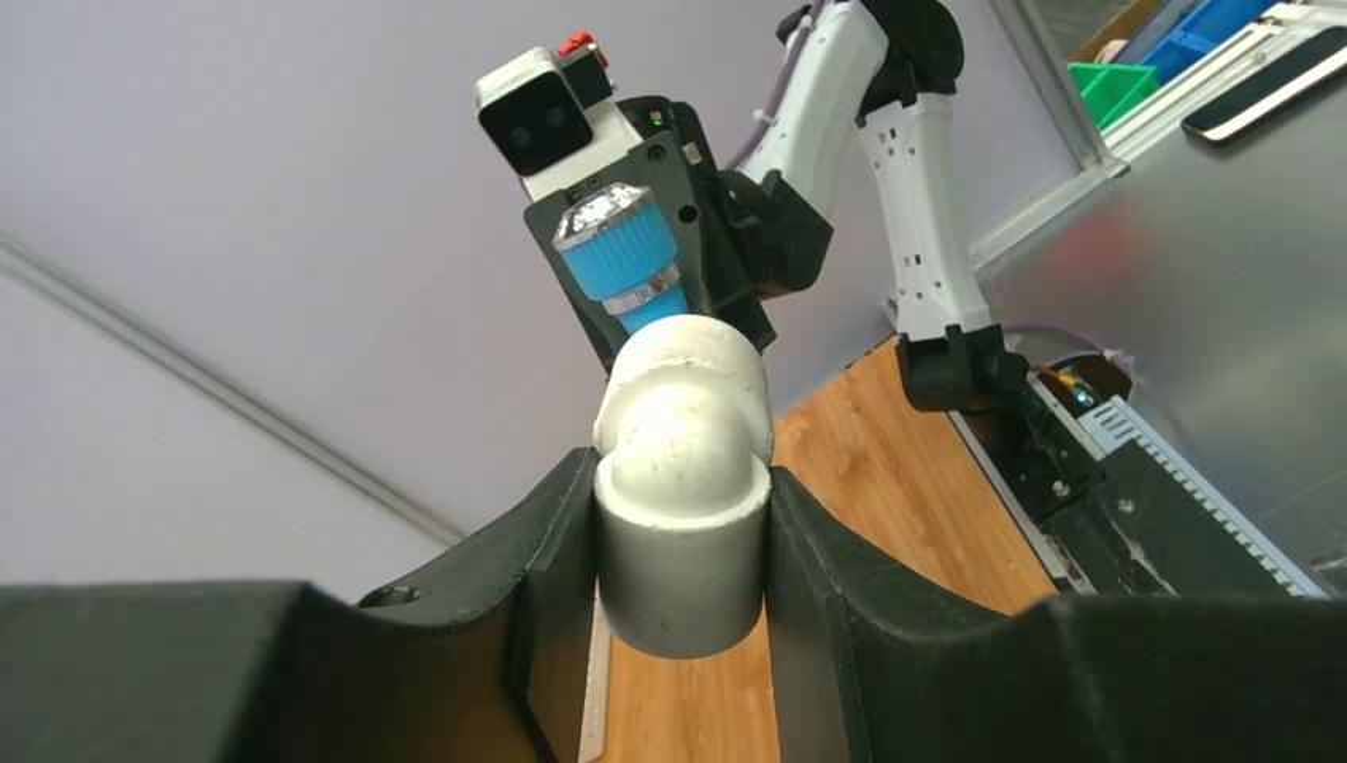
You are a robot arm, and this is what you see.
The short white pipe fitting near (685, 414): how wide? Probably around 3.1 centimeters.
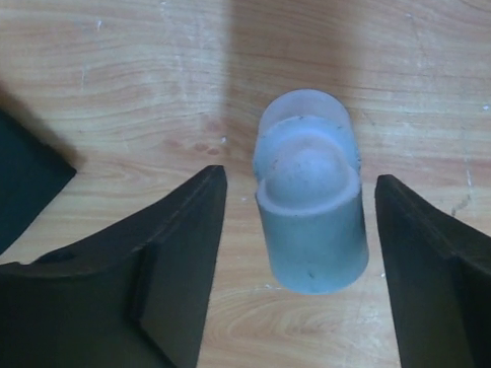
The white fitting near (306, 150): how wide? Probably around 3.1 centimeters.
